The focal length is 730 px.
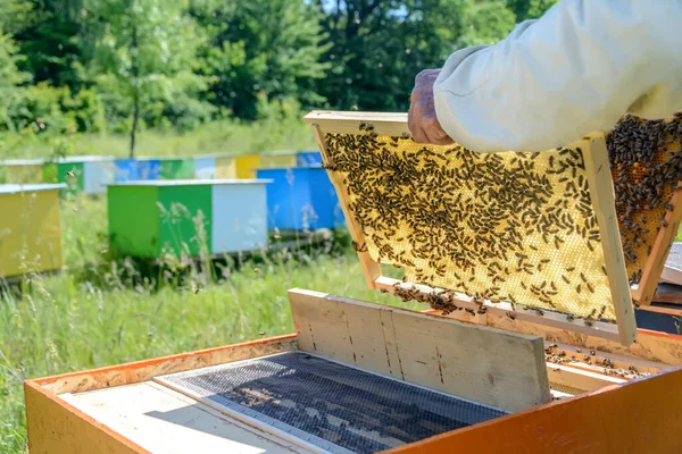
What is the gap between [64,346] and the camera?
4.12 meters

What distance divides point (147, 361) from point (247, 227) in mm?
4717

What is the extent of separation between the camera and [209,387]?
2.22 m

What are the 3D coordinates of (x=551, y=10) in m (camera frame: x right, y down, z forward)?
(0.43, -0.44, 1.49)

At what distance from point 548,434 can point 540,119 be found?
692 millimetres

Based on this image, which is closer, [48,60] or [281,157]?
[281,157]

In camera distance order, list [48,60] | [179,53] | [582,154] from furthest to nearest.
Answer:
[48,60]
[179,53]
[582,154]

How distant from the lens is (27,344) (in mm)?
3990

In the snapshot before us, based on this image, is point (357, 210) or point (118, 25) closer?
point (357, 210)

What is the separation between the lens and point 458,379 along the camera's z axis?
208 cm

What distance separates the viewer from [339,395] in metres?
2.13

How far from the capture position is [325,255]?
7.04m

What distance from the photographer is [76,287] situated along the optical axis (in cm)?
596

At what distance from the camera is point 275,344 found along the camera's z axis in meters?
2.66

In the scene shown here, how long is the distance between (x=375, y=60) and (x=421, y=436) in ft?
103

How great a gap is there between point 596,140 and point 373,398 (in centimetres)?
96

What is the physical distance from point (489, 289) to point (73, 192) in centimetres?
916

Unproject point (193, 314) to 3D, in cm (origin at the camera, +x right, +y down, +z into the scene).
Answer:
(-100, 60, 497)

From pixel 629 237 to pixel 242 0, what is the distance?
33.8 metres

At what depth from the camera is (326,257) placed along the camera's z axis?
7.11 metres

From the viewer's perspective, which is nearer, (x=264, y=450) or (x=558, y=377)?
(x=264, y=450)

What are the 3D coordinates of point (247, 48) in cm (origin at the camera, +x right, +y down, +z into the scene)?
(-438, -837, 3409)

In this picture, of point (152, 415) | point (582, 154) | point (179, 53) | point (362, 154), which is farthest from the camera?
point (179, 53)
